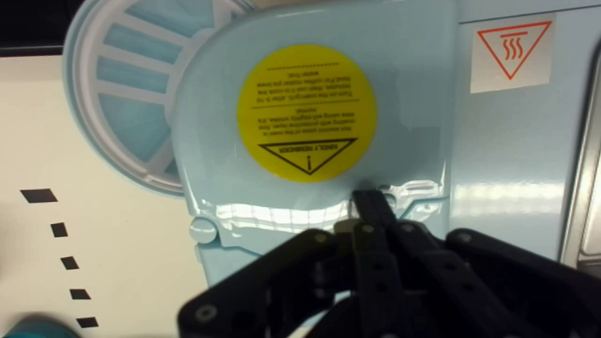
Estimate the distance that separates the yellow round sticker near column 307, row 112 and the round filter holder near column 132, row 70. -> 0.102 metres
How far do you reckon pixel column 251, row 77 is from the round nub near column 203, row 230? -> 0.091 metres
From this vantage point, how far off is the round filter holder near column 132, row 70? -> 0.189 metres
Could you check if pixel column 382, row 263 is closer to the camera than 0.07 metres? -> no
Tell me how far into the scene pixel column 179, row 151 sits, measured from the camera. -> 0.181 metres
Quick one: depth of pixel column 508, row 122? -> 0.167 metres
